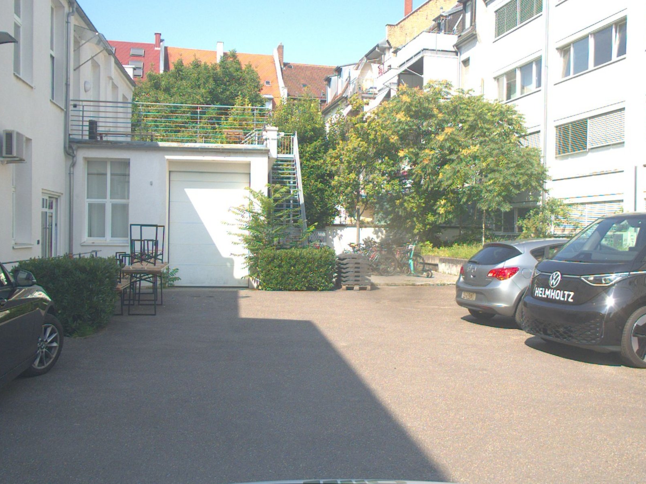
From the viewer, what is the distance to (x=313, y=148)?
30.7 m

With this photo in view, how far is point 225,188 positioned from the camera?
20.0m

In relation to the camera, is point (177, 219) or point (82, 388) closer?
point (82, 388)

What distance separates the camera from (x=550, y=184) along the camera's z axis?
27.2m

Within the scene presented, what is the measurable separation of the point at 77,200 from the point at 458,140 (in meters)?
14.5

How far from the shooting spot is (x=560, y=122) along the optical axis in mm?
26558

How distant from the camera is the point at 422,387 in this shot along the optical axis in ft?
21.6

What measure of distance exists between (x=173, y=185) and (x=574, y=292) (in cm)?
1403

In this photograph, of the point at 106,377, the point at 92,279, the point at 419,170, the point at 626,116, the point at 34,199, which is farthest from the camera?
the point at 419,170

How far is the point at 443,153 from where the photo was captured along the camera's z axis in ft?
86.3

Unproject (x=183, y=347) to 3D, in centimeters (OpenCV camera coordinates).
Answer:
(-182, 130, 847)

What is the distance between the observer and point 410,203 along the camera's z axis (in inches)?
1073

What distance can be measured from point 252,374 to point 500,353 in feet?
11.6

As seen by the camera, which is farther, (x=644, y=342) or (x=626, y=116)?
(x=626, y=116)

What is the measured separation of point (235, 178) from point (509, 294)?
36.8 ft

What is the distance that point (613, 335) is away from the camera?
7.85 metres

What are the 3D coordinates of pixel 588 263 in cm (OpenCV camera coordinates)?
(341, 26, 838)

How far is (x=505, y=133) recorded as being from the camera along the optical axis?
89.3 feet

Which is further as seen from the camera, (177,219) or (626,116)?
(626,116)

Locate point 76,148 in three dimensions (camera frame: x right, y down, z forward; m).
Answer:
(-7.00, -2.53, 18.51)

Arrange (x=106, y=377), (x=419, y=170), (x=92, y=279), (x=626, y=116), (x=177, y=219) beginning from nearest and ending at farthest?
1. (x=106, y=377)
2. (x=92, y=279)
3. (x=177, y=219)
4. (x=626, y=116)
5. (x=419, y=170)

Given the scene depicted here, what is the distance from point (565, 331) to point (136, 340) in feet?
18.8

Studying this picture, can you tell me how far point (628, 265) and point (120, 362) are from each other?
610 cm
